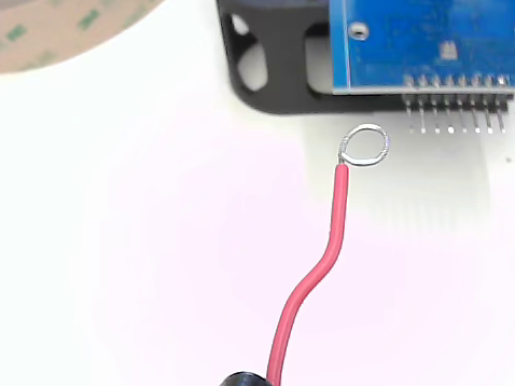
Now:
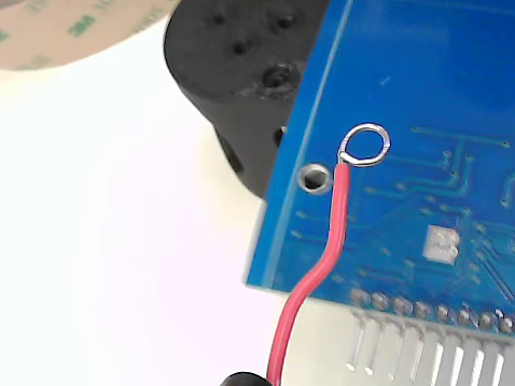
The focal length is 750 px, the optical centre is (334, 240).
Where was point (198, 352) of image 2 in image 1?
[248, 219]
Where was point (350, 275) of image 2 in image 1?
[399, 74]
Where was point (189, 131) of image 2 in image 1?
[194, 82]
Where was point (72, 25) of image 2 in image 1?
[81, 19]
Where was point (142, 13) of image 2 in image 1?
[132, 10]
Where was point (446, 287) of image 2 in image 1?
[459, 70]
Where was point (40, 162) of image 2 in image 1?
[64, 127]
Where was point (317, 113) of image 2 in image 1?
[346, 1]
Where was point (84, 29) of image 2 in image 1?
[90, 23]
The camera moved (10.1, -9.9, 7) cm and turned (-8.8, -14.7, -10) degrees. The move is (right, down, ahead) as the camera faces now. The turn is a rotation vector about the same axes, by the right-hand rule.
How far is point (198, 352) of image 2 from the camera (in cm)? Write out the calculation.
In image 1: (248, 219)
Lens distortion: small
Corrected for the turn = (248, 219) rotated by (8.8, 14.7, 10) degrees = (457, 104)
Shift in x = 457 - 198 = 259 px
Pixels from centre = 457 - 334 = 123 px
Depth = (focal length × move right - pixels from centre × move ahead) / shift = (750 × 10.1 - 123 × 7) / 259 = (7575 - 861) / 259 = 6714 / 259 = 25.9 cm
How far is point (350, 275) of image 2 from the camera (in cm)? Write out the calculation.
In image 1: (399, 74)
Lens distortion: small
Corrected for the turn = (399, 74) rotated by (8.8, 14.7, 10) degrees = (652, -34)
Shift in y = -34 - 275 = -309 px
Pixels from centre = -34 - 240 = -274 px
Depth = (focal length × move down - pixels from centre × move ahead) / shift = (750 × (-9.9) - (-274) × 7) / (-309) = (-7425 - (-1918)) / (-309) = -5507 / (-309) = 17.8 cm
